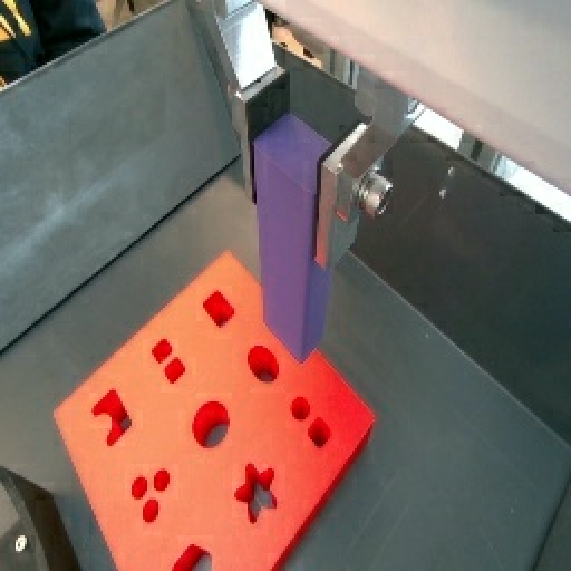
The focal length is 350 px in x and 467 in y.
please estimate depth for the bar at (293, 259)
[inches] Roughly is fine. Just the number.

6

Which has the larger distance to the camera, the red box at (213, 424) or point (228, 217)?

point (228, 217)

Figure out whether point (509, 105) or point (458, 489) is nearer the camera.

point (509, 105)

Based on this photo, what's the distance between point (288, 378) and the red box at (213, 424), in inches? Roughly is fine. Just the number.

4

Which is the more distant of point (373, 529) and point (190, 119)?

point (190, 119)

Let me know whether point (288, 378) is farther from the camera than 6 inches.

Yes.

